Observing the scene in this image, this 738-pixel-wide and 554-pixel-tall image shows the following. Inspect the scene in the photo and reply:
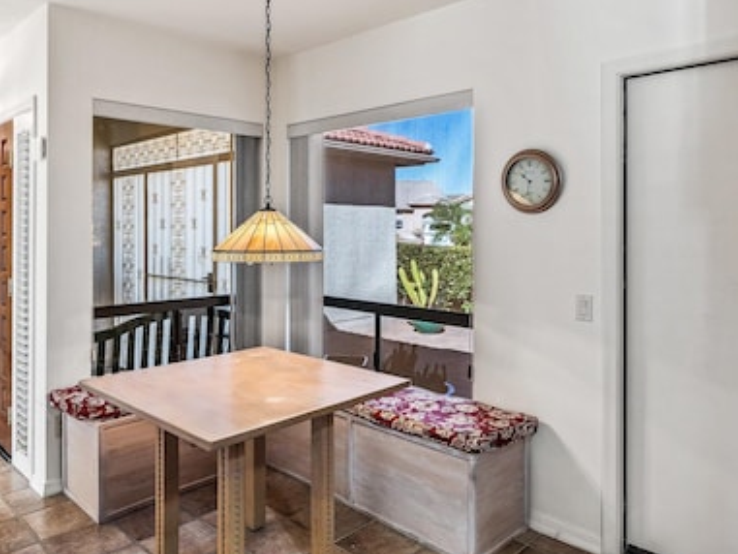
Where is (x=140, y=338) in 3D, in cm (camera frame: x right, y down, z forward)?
(-144, 37, 374)

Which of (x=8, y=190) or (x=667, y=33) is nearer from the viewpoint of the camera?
(x=667, y=33)

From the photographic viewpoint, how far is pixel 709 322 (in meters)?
2.46

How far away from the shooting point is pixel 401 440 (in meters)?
2.83

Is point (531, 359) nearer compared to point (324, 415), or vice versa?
point (324, 415)

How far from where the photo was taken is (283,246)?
2198 millimetres

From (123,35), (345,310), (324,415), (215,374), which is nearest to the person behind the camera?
(324,415)

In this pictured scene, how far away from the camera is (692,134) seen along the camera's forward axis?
95.2 inches

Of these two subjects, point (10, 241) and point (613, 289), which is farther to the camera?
point (10, 241)

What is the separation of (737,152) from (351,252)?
2.21 m

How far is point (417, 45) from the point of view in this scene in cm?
321

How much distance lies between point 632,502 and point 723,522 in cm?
33

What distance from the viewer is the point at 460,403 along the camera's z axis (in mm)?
3030

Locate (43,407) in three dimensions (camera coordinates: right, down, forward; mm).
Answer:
(-1698, 673, 3120)

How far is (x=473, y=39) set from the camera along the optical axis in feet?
9.73

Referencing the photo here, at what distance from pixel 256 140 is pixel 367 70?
1031mm

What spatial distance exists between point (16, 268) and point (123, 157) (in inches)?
35.3

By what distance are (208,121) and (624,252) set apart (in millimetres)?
2530

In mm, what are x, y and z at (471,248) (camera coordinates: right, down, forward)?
(530, -156, 3176)

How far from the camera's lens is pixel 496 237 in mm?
2964

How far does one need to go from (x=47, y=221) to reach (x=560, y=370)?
103 inches

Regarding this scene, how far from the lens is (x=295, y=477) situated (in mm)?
3455

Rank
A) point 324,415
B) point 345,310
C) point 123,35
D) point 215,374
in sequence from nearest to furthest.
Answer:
point 324,415, point 215,374, point 123,35, point 345,310
